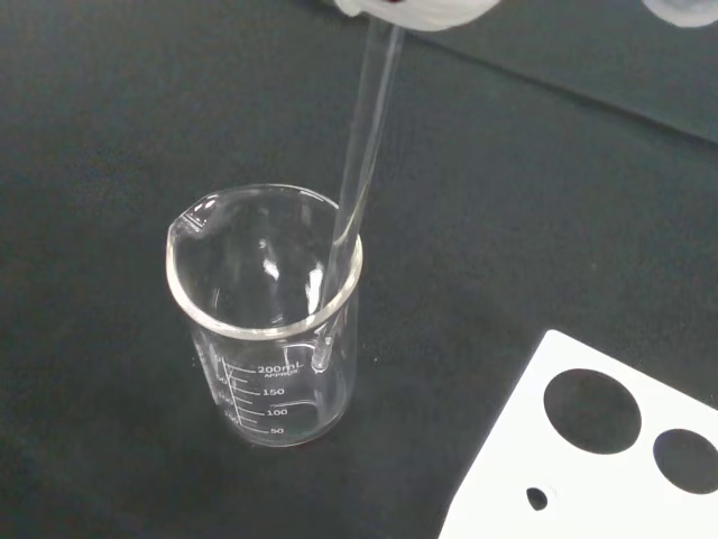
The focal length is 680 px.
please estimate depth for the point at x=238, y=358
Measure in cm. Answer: ~23.6 cm
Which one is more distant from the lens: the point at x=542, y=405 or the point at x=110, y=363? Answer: the point at x=110, y=363
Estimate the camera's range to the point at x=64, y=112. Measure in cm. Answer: ~42.7 cm
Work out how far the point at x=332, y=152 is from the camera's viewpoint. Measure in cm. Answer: ~41.1 cm
